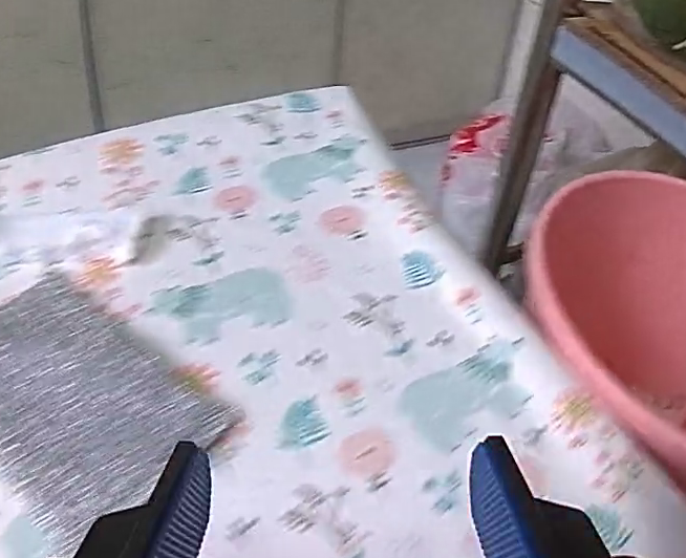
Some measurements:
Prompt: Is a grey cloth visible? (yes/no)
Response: yes

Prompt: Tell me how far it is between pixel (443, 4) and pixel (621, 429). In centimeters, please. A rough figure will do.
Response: 96

